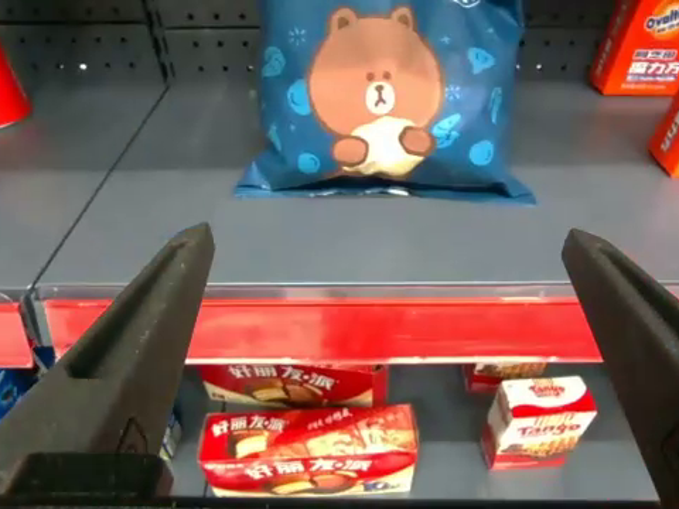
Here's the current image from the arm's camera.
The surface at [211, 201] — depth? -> 335 mm
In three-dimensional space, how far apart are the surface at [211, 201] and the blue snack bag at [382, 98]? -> 140 mm
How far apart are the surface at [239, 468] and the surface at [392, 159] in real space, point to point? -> 388 mm
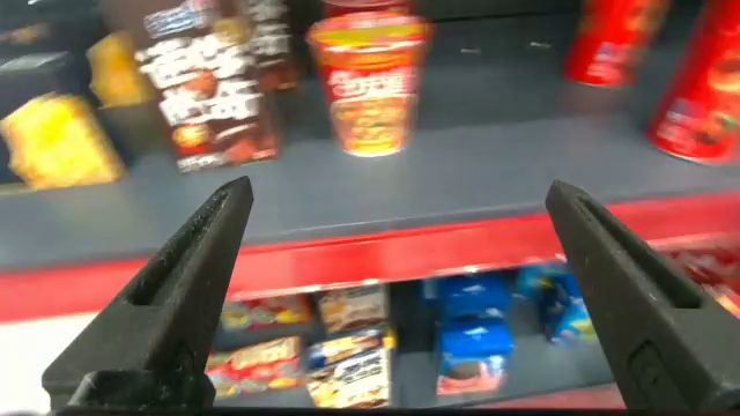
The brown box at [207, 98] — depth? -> 298 mm
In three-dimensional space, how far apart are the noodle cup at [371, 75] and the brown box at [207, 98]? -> 130 mm
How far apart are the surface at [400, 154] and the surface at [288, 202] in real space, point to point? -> 117 mm
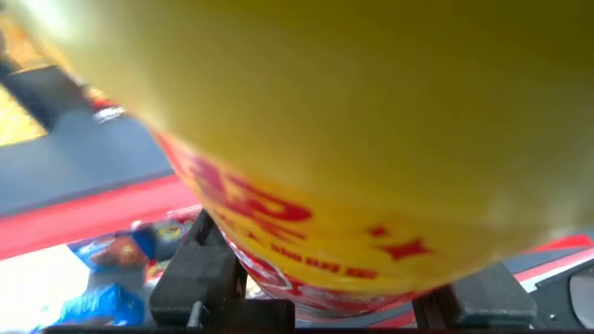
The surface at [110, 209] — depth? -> 272 mm
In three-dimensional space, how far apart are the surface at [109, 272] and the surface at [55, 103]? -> 374 mm
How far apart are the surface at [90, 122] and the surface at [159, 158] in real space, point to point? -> 105 mm
